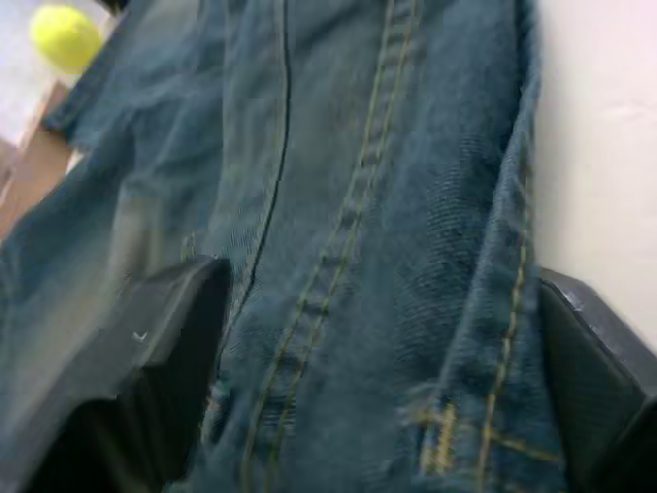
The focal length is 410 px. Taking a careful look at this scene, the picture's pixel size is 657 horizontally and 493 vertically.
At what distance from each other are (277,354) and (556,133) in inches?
3.70

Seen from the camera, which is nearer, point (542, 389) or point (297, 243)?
point (542, 389)

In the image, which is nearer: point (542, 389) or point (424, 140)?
point (542, 389)

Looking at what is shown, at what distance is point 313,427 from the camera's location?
0.097 metres

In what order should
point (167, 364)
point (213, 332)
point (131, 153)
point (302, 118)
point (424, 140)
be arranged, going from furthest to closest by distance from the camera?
1. point (131, 153)
2. point (302, 118)
3. point (424, 140)
4. point (213, 332)
5. point (167, 364)

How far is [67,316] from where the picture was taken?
223mm

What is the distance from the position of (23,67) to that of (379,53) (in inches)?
18.12

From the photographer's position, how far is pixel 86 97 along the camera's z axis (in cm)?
34.5

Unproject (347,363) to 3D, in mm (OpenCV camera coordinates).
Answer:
(5, 29, 100)

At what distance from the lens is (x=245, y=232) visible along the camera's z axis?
0.501 ft

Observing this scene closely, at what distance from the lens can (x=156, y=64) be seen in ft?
0.933

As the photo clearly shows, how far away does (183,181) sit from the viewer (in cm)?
20.6

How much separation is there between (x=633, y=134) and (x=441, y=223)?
0.167 ft

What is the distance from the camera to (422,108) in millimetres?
119

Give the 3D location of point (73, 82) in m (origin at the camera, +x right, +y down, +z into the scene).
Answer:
(-0.235, -0.150, 0.370)

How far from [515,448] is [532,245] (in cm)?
4.1

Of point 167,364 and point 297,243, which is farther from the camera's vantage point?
point 297,243

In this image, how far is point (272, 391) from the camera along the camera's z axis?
107 millimetres

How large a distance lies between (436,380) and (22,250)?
0.281 meters

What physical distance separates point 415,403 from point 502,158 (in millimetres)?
60

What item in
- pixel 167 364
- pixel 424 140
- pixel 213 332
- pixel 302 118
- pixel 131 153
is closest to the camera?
pixel 167 364

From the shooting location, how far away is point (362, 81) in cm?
14.6

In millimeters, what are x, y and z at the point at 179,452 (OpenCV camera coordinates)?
(-25, 35, 67)
